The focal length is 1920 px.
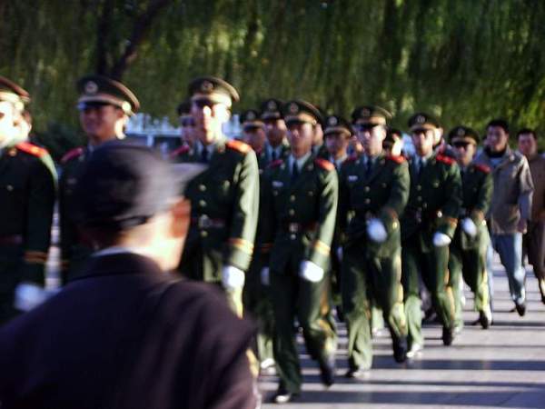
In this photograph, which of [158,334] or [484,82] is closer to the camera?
[158,334]

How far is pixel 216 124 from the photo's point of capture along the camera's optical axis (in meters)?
10.7

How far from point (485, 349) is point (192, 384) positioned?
12.2 m

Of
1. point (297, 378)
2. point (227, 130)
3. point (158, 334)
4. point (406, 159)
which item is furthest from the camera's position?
point (227, 130)

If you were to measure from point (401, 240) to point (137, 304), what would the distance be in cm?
1202

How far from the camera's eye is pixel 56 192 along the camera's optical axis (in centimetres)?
961

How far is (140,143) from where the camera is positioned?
3883 millimetres

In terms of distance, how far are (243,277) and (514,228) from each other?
8.77 m

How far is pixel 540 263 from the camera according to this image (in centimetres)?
1948

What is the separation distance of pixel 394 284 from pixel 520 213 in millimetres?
5099

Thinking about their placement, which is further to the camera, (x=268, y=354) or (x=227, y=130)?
(x=227, y=130)

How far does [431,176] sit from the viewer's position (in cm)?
1592

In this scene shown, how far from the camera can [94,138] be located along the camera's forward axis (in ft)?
31.4

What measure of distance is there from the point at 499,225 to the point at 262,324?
682cm

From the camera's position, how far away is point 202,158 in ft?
34.5

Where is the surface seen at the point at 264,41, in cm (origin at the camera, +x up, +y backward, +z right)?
(186, -2192, -9)

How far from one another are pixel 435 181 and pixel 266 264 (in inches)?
156

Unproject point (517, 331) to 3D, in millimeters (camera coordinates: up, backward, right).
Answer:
(-1142, -17278, 2207)

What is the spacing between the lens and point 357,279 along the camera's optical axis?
13.7 metres

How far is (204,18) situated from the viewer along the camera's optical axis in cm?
2122

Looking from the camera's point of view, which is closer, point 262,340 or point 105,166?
point 105,166

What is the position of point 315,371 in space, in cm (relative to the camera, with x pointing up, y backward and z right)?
(-120, -1384, 31)

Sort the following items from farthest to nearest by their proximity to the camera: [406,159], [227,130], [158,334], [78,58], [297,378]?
1. [227,130]
2. [78,58]
3. [406,159]
4. [297,378]
5. [158,334]
